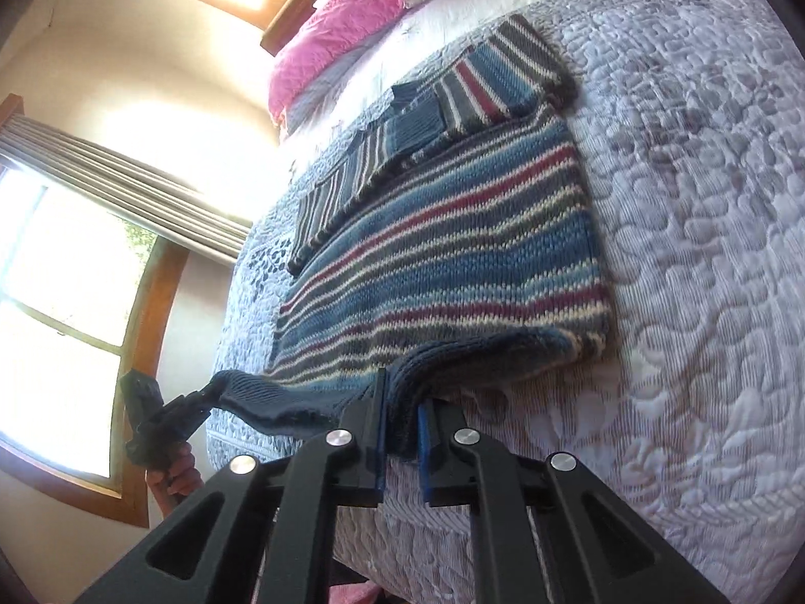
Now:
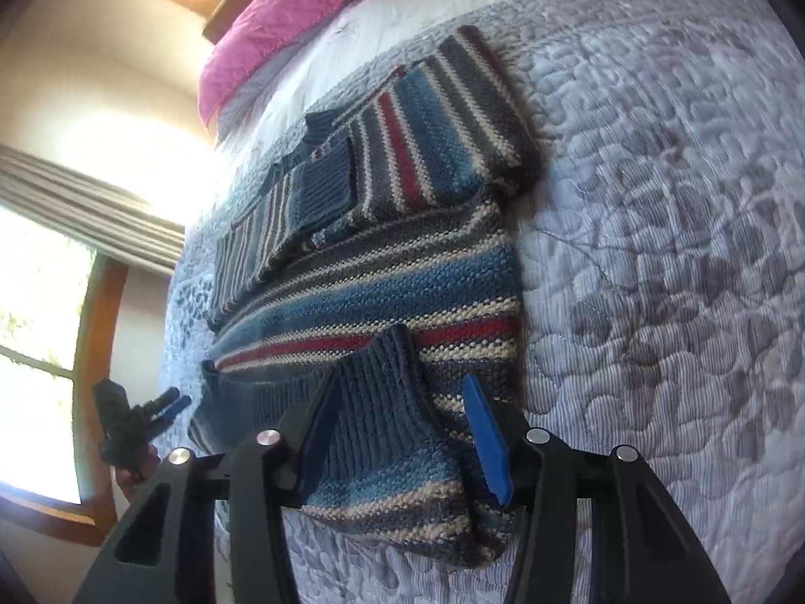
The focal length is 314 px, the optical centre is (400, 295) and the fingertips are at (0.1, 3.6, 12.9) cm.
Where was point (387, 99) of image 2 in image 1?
[463, 66]
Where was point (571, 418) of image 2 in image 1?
[625, 191]
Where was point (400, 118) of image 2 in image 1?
[476, 75]
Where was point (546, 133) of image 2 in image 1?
[576, 72]
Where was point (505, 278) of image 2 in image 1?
[563, 134]
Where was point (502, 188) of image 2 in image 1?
[552, 99]
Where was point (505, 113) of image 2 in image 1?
[548, 59]
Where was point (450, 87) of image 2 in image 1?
[509, 52]
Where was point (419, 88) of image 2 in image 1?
[487, 55]
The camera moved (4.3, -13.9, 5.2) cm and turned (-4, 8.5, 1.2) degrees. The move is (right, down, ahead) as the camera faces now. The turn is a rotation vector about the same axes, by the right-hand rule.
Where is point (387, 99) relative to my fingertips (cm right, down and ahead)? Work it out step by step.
Same point in image 1: (463, 66)
Lens distortion: too large to triangulate
Depth by eye ≈ 26.8 cm
Right of the camera ≈ -1.2 cm
Down from the camera ≈ -19.5 cm
Offset = (right, down, depth) − fingertips = (-1.2, -19.5, 26.8) − (0.1, 3.6, 12.9) = (-1.3, -23.1, 13.9) cm
Would closing now pinch that exact spot? no
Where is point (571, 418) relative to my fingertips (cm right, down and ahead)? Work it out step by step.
Same point in image 1: (625, 191)
Lens distortion: too large to triangulate
Depth by eye ≈ 12.5 cm
Right of the camera ≈ 8.2 cm
Down from the camera ≈ 5.9 cm
Offset = (right, down, depth) − fingertips = (8.2, 5.9, 12.5) − (0.1, 3.6, 12.9) = (8.1, 2.3, -0.4) cm
Would closing now pinch that exact spot? no
